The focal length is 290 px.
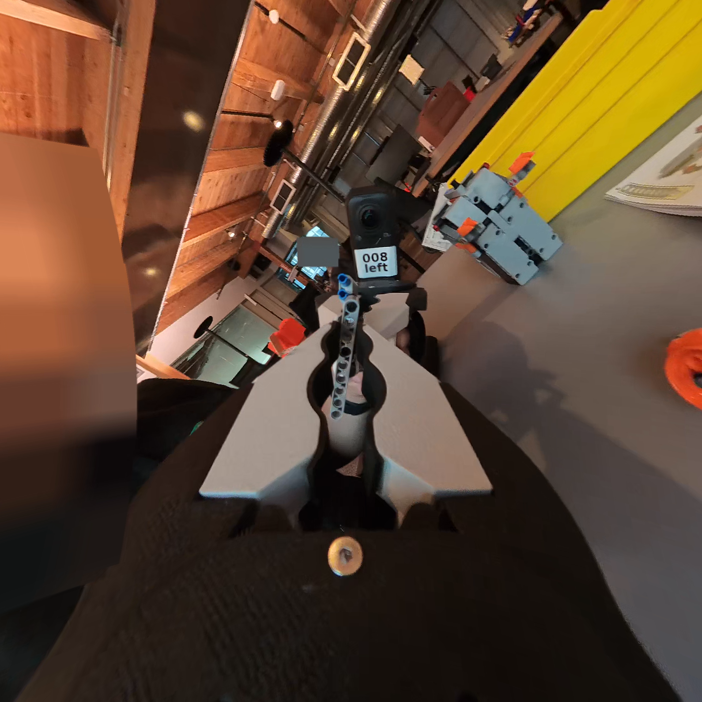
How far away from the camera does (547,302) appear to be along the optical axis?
26.7 centimetres

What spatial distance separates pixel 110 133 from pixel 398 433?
3949 millimetres

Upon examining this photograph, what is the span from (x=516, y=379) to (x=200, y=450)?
0.24m

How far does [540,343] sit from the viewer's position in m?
0.24

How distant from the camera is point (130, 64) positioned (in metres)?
2.35

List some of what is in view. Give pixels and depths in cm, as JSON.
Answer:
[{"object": "yellow bin", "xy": [592, 95], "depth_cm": 27.7}, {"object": "grey block assembly", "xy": [501, 228], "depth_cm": 29.6}]

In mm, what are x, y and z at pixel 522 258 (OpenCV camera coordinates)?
(177, -96, 305)

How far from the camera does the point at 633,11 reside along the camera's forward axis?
0.24m

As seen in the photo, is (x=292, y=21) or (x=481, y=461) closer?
(x=481, y=461)

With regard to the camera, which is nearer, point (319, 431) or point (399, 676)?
point (399, 676)

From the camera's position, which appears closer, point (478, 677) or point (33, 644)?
point (478, 677)

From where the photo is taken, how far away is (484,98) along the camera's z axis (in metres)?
1.47

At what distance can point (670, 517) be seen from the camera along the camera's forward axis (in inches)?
4.80

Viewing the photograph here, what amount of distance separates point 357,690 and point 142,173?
12.940ft

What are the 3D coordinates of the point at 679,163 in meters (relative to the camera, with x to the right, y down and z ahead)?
(0.258, -0.148, 0.232)

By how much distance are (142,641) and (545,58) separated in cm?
191.7

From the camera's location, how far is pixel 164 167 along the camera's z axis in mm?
2828

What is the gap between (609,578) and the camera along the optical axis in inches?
4.94
